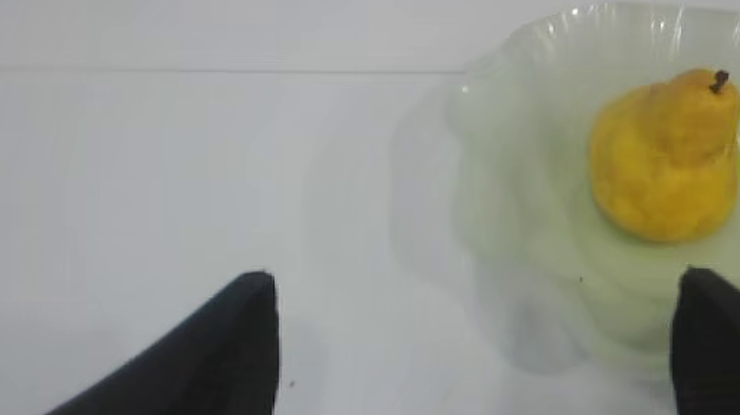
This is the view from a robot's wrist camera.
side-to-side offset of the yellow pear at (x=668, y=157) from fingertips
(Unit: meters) right by 0.083 m
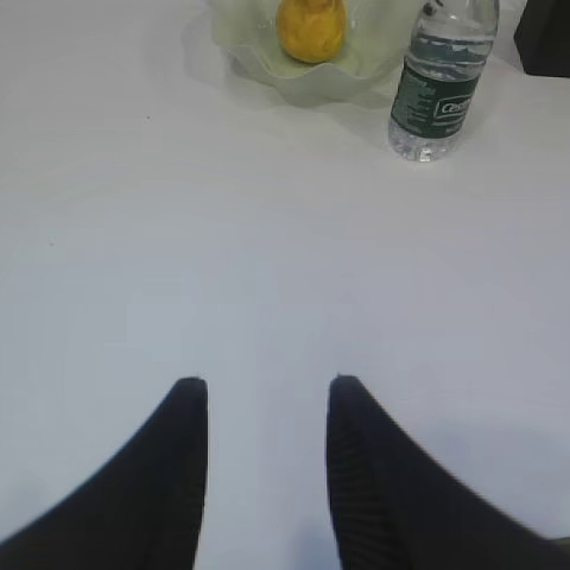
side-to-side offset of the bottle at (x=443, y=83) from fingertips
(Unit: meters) right by 0.135 m
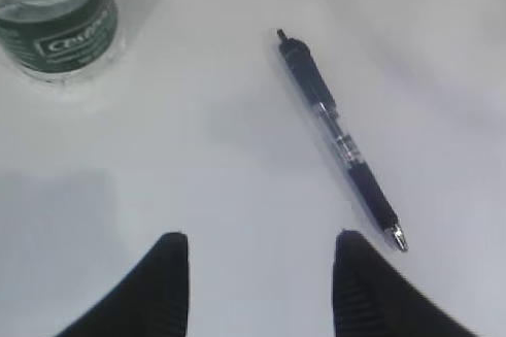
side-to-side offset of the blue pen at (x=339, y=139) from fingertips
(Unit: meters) right by 0.046 m
